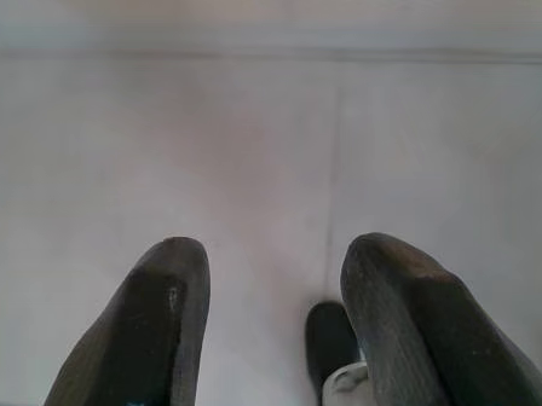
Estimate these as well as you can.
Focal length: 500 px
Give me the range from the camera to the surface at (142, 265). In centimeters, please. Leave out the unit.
8.3

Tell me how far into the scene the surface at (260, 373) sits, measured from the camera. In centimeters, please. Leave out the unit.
64.8

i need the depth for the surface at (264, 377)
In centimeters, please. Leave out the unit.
64.7

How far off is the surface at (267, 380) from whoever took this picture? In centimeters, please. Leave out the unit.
64.6

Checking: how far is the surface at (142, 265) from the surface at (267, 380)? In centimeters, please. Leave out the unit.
60.8

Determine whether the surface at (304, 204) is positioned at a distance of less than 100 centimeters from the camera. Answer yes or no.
Yes.

